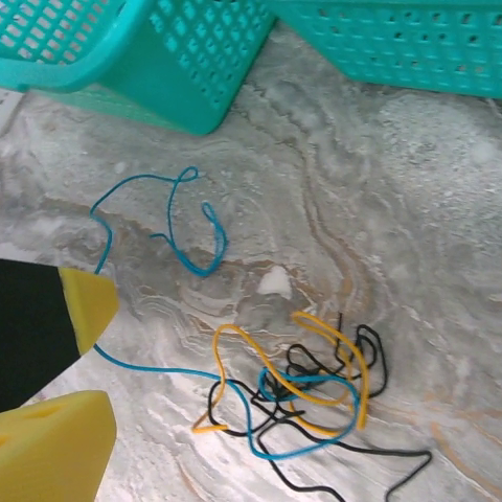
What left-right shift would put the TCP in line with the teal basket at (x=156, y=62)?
left by 8.0 centimetres

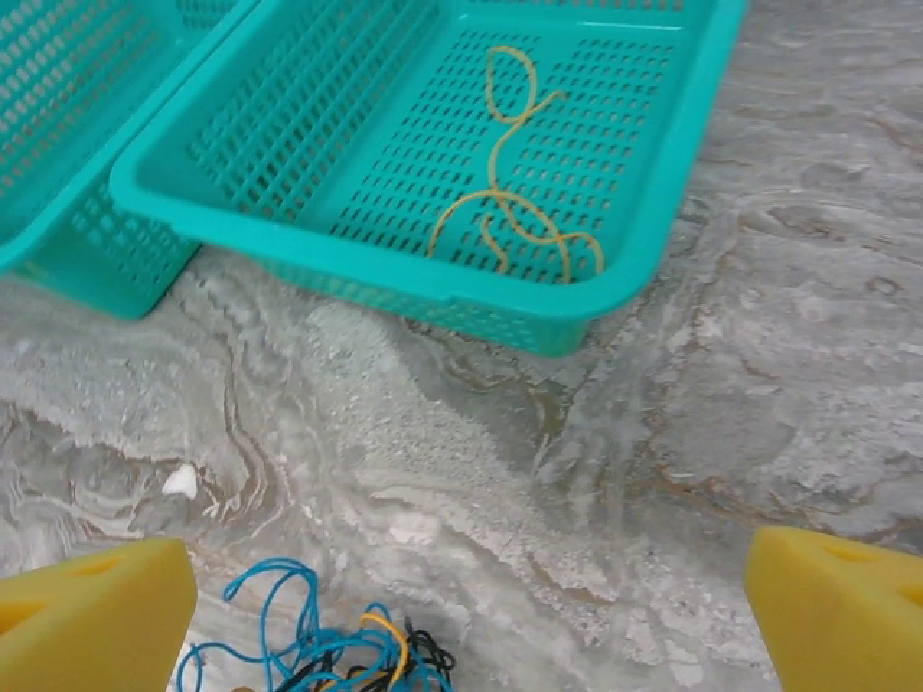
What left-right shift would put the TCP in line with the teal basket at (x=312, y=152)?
left by 9.9 centimetres

